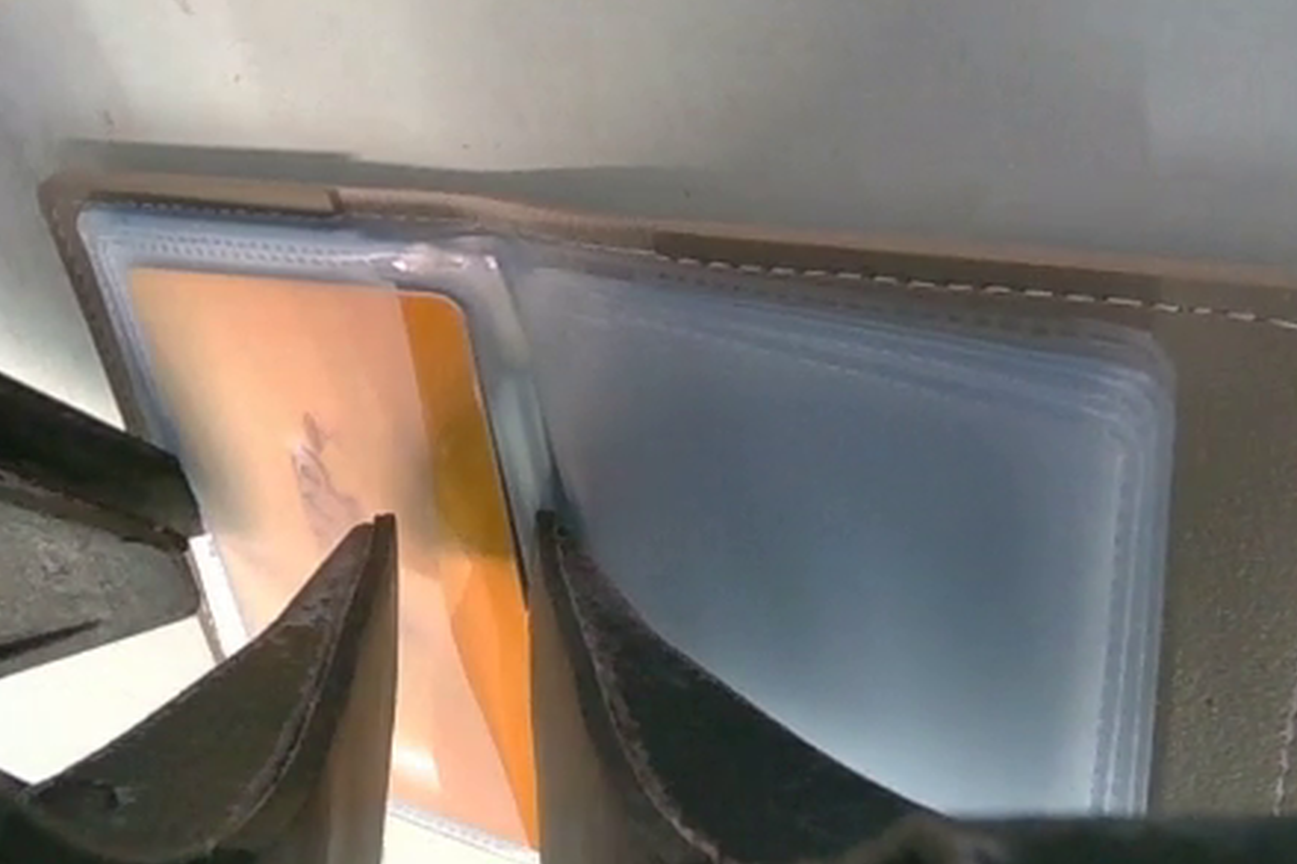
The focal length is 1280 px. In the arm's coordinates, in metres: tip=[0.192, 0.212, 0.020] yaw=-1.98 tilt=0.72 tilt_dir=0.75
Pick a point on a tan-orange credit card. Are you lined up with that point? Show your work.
Tan-orange credit card: at (310, 373)
Where the gripper would land if lowered straight down: (483, 540)
Error right in the picture ≈ -0.027 m
Error up in the picture ≈ 0.014 m
Picture right, in the arm's axes = (cos(yaw), sin(yaw)) = (cos(-1.98), sin(-1.98)) = (-0.398, -0.917)
Picture up, in the arm's axes = (-sin(yaw), cos(yaw)) = (0.917, -0.398)
Move = error right × picture right + error up × picture up = -0.027 × (-0.398, -0.917) + 0.014 × (0.917, -0.398) = (0.024, 0.019) m
Goal = tip + move = (0.192, 0.212) + (0.024, 0.019) = (0.216, 0.231) m
Distance to move = √(0.024² + 0.019²) = 0.031 m
Lined up (within 0.02 m)? 0.031 ≥ 0.02, so no
